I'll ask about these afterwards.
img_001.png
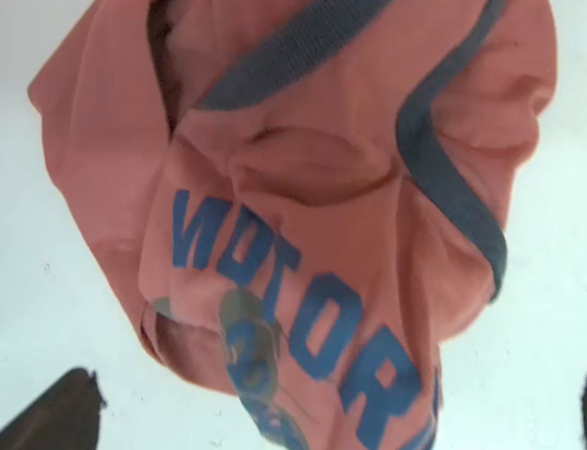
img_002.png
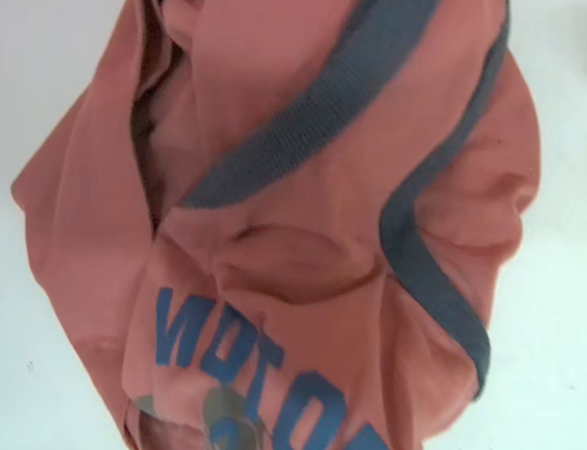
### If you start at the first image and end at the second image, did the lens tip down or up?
up

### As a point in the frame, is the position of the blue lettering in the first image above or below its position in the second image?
above

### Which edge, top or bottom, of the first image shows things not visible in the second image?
bottom

